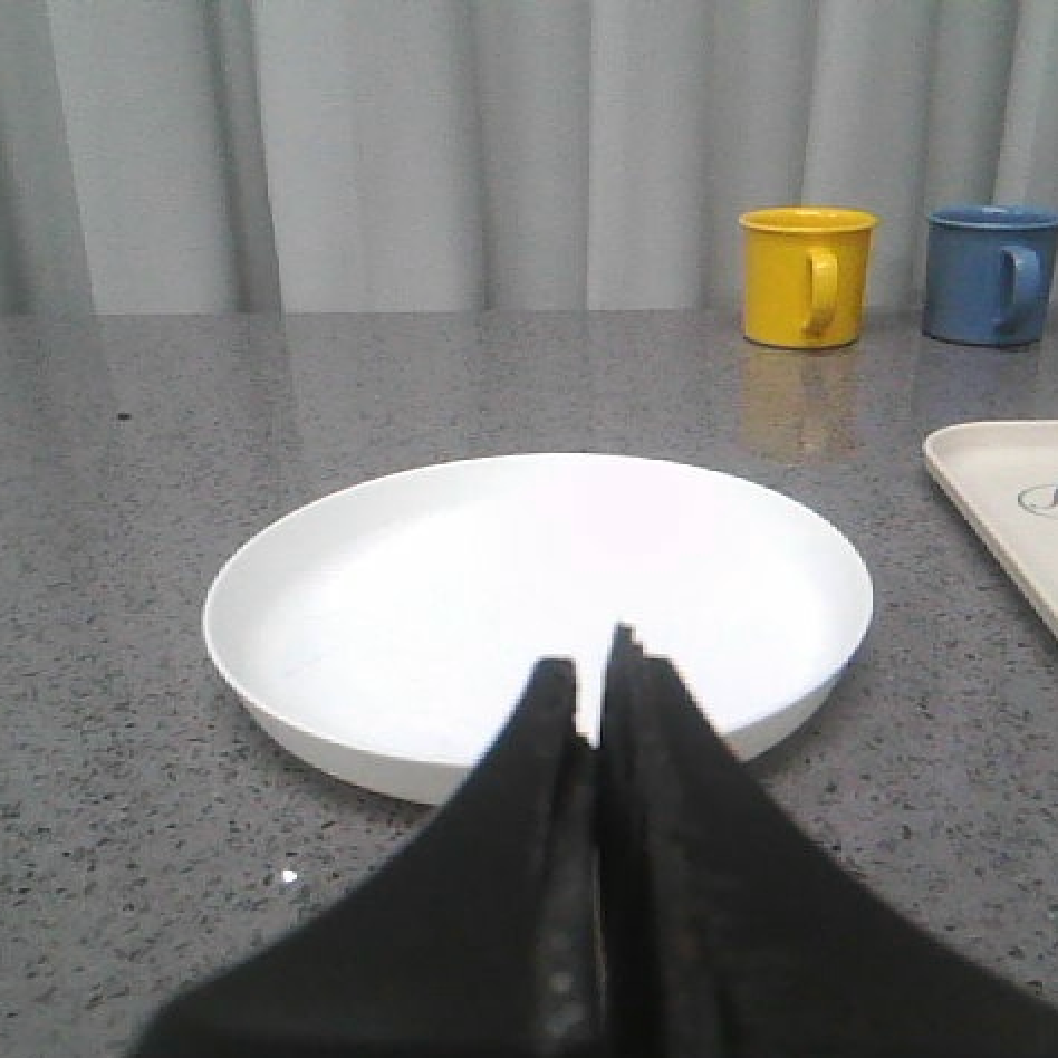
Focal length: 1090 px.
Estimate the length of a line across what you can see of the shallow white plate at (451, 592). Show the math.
Physical size ≈ 17.7 cm
Edge pixels: (215, 665), (869, 573)
Apparent size = √((869 - 215)² + (665 - 573)²) = 660 px
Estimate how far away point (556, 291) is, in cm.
72.9
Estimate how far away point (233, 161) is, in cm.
69.5
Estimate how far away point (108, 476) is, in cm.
45.1
